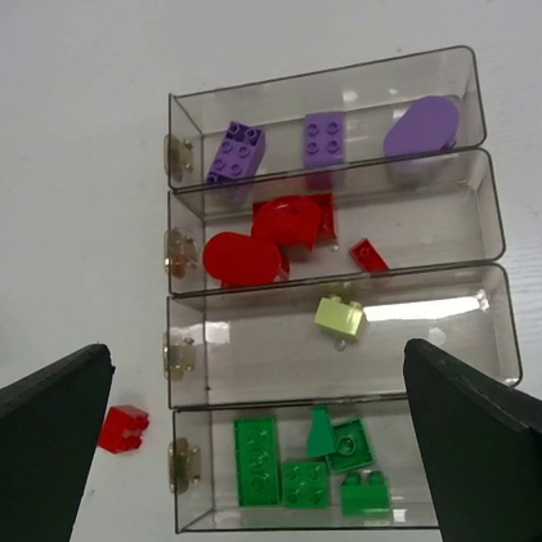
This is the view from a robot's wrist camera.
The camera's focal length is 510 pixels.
Counting objects from the left edge of the photo, would the small red lego at (x=126, y=421) be counted before the yellow-green lego at (x=341, y=318)?
yes
The gold latch at (x=184, y=456) would fall on which page of a book spread, left or right, if the image is printed as-is?
left
Which direction, right or left, in the image should the yellow-green lego at (x=341, y=318) be carried to place it onto the gold latch at (x=184, y=456)?
left
